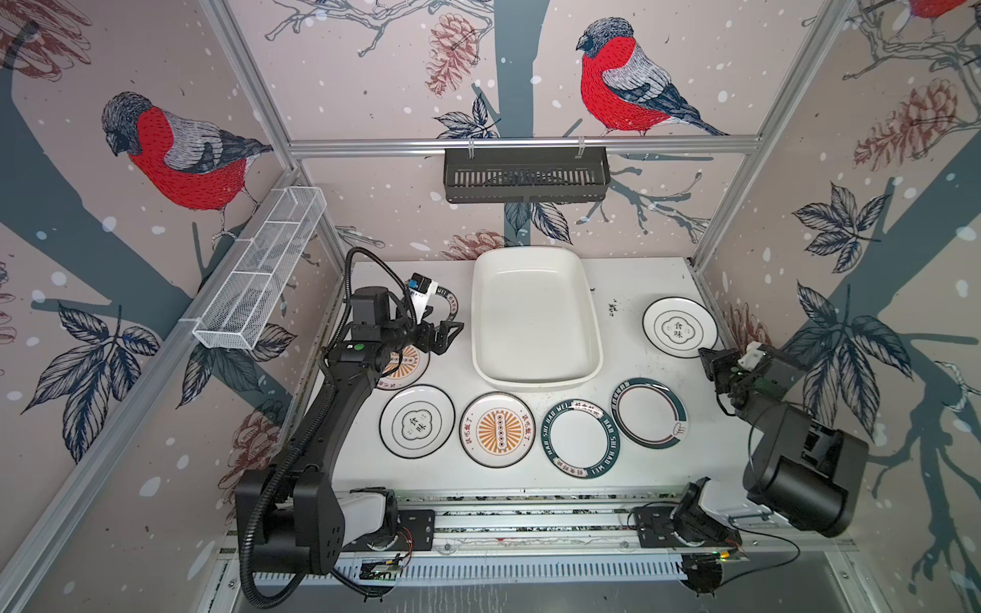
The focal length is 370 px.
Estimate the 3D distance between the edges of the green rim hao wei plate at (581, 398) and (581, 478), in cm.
17.8
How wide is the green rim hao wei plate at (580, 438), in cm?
18.1
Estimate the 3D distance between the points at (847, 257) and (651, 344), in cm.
40.8
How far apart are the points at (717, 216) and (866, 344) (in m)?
0.559
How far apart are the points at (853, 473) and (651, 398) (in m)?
0.490
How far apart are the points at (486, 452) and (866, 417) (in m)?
0.736
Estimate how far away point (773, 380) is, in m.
0.694
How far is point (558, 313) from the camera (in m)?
1.092
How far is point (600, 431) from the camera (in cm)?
87.3
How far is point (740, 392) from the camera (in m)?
0.691
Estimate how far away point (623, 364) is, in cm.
99.5
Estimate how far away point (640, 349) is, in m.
1.018
